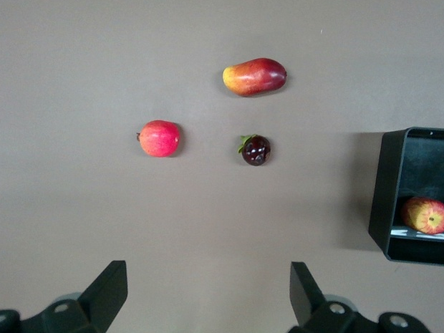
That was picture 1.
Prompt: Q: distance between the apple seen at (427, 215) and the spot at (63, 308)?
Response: 601 millimeters.

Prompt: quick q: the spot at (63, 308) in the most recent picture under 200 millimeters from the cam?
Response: Yes.

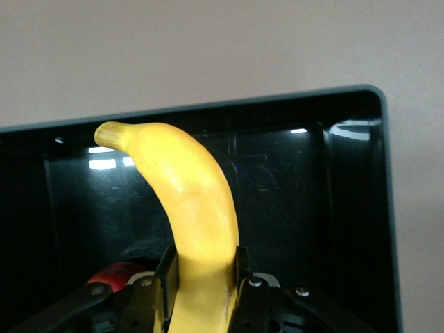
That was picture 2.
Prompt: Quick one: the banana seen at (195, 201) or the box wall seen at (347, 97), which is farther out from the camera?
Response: The box wall.

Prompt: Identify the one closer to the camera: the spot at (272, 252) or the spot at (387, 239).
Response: The spot at (387, 239).

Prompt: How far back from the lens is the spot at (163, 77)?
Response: 280 millimeters.

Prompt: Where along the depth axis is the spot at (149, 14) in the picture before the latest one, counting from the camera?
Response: 579 millimeters.

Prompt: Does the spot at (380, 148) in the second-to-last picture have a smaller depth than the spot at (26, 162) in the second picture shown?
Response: No.

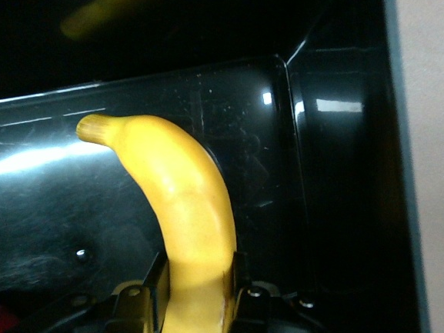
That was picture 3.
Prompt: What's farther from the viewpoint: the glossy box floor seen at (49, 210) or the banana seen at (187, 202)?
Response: The glossy box floor.

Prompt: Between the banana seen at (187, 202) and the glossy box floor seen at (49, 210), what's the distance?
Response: 107 millimeters.

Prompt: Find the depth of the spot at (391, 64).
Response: 88 millimeters.

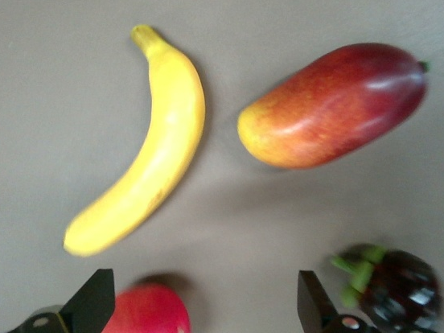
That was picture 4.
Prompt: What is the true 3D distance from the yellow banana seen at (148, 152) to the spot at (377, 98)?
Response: 150 millimeters.

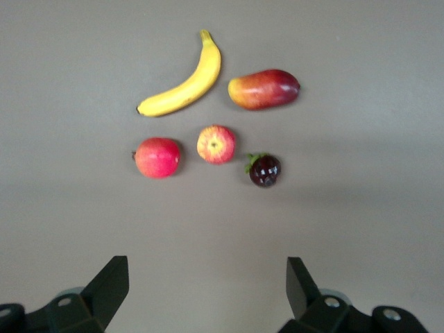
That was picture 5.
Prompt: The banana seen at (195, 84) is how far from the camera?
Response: 467 millimeters.

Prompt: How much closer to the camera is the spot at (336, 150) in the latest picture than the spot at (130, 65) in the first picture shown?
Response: 88 millimeters.

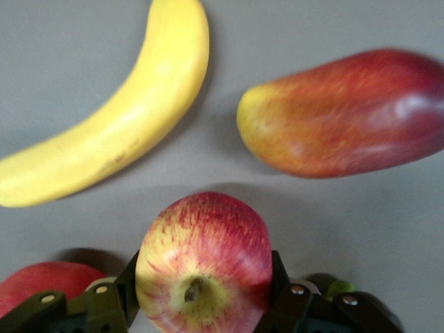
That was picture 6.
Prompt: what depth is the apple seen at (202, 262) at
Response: 116 millimeters.

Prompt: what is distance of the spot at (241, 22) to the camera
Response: 174 millimeters.

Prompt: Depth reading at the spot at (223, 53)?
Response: 178 millimeters.

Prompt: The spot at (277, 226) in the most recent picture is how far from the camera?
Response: 195 millimeters.

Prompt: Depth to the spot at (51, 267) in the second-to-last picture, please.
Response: 598 millimeters.

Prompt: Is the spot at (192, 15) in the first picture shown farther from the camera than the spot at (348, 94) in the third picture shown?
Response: Yes.

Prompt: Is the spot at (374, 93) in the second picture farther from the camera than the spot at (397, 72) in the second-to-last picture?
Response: No.

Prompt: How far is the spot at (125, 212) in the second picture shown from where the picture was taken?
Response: 288 millimeters.

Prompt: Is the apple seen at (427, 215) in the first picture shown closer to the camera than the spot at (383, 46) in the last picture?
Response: No.

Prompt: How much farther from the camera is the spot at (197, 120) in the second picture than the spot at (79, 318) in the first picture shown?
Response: 124 millimeters.

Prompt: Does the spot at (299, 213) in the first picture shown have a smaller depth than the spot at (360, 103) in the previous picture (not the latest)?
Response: No.

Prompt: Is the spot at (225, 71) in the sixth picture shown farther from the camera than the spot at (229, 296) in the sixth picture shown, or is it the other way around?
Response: The spot at (225, 71) in the sixth picture shown.

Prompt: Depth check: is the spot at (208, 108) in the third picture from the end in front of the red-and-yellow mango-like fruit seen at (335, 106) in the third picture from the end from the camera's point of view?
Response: No.

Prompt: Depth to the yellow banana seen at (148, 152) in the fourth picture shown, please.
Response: 221 millimeters.

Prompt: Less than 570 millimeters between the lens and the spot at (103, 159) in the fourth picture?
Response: Yes.

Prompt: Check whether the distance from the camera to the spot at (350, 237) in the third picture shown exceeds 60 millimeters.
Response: Yes.

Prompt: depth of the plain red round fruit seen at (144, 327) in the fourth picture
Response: 222 millimeters.

